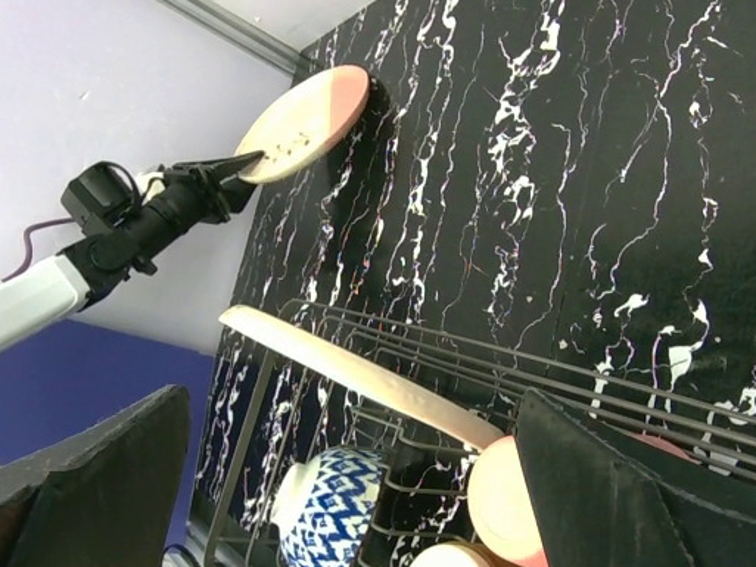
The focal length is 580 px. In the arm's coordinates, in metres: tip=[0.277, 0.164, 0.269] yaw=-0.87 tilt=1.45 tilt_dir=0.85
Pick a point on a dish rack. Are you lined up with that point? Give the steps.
Dish rack: pixel (481, 376)
Where the gripper would land, going straight down: (750, 514)
Error right in the picture ≈ -0.153 m
Error up in the picture ≈ 0.130 m
Picture right, in the arm's axes = (cos(yaw), sin(yaw)) = (cos(-0.87), sin(-0.87)) = (0.645, -0.764)
Picture up, in the arm's axes = (-sin(yaw), cos(yaw)) = (0.764, 0.645)
Move = error right × picture right + error up × picture up = -0.153 × (0.645, -0.764) + 0.130 × (0.764, 0.645) = (0.001, 0.201) m
New position = tip + move = (0.277, 0.164) + (0.001, 0.201) = (0.278, 0.365) m
Length of the move = √(0.001² + 0.201²) = 0.201 m
Lined up (within 0.02 m)? 0.201 ≥ 0.02, so no
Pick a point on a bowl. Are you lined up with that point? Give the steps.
Bowl: pixel (326, 498)
Where the gripper would land, going straight down: (750, 514)
Error right in the picture ≈ -0.230 m
Error up in the picture ≈ 0.038 m
Picture right, in the arm's axes = (cos(yaw), sin(yaw)) = (cos(-0.87), sin(-0.87)) = (0.645, -0.764)
Picture up, in the arm's axes = (-sin(yaw), cos(yaw)) = (0.764, 0.645)
Move = error right × picture right + error up × picture up = -0.230 × (0.645, -0.764) + 0.038 × (0.764, 0.645) = (-0.119, 0.200) m
New position = tip + move = (0.277, 0.164) + (-0.119, 0.200) = (0.158, 0.364) m
Length of the move = √((-0.119)² + 0.200²) = 0.233 m
Lined up (within 0.02 m)? 0.233 ≥ 0.02, so no
